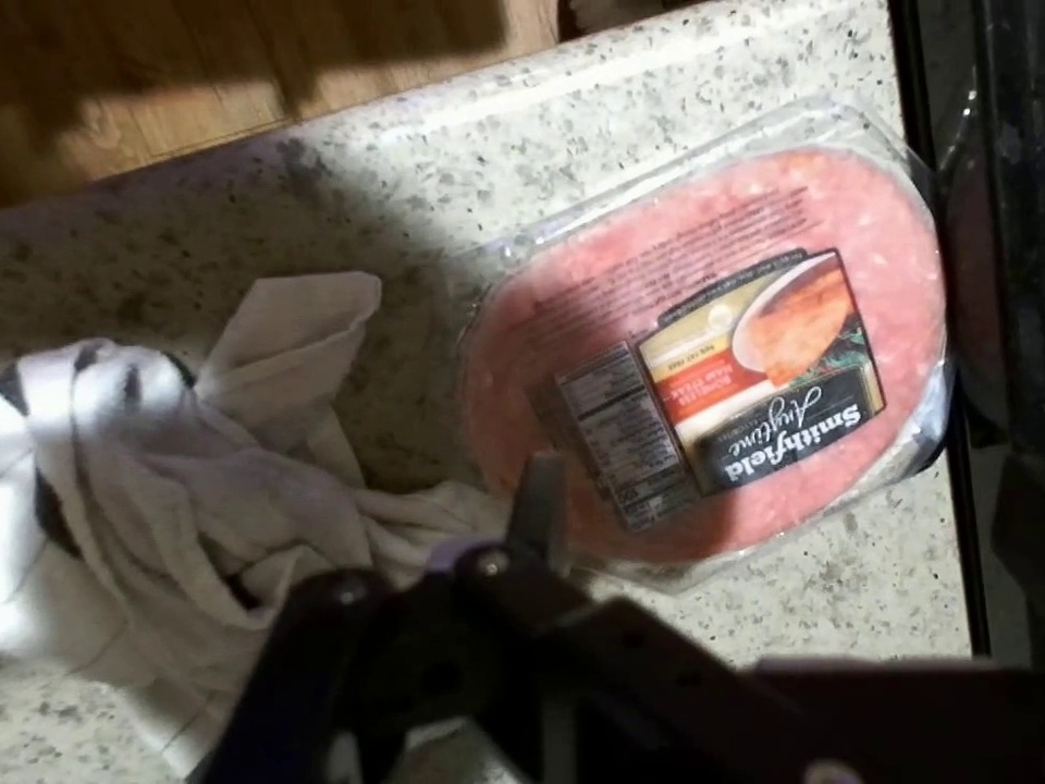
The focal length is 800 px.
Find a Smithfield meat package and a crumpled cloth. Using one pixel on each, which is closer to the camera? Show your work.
Smithfield meat package: pixel (704, 354), depth ≈ 33.8 cm
Crumpled cloth: pixel (167, 469), depth ≈ 26.0 cm
Compare the depths: 26.0 < 33.8
Closer: crumpled cloth
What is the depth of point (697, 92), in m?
0.316
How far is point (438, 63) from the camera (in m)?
1.072
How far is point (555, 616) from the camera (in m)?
0.097
